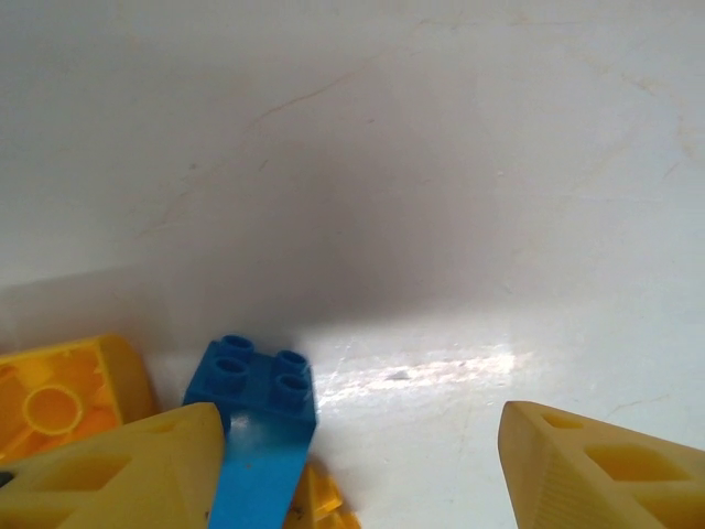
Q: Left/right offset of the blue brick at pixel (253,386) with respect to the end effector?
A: left: 1 inch
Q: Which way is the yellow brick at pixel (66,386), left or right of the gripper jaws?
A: left
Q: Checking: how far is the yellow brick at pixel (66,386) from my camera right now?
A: approx. 4 inches
